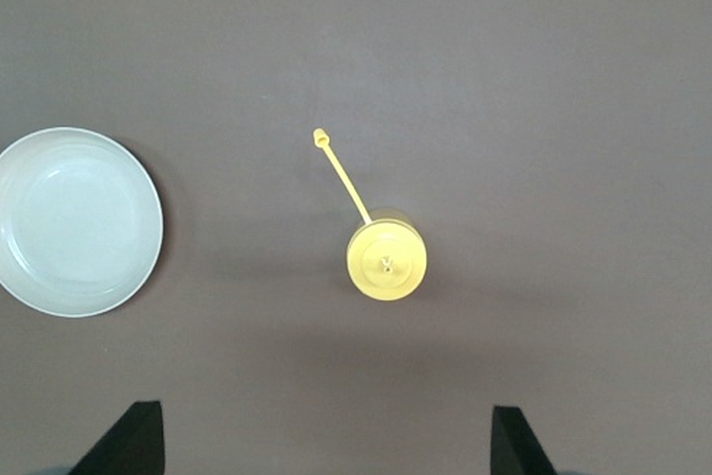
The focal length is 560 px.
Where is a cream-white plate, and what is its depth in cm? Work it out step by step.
Position in the image: (68, 221)
Edges: (69, 127), (69, 316)
Apparent size = 316 - 127 = 189 px
Physical size ≈ 19.9 cm
Depth = focal length × physical size / apparent size = 560 × 19.9 / 189 = 59.0 cm
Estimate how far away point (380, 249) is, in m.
0.424
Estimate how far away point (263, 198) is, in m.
0.594
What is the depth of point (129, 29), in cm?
58.4
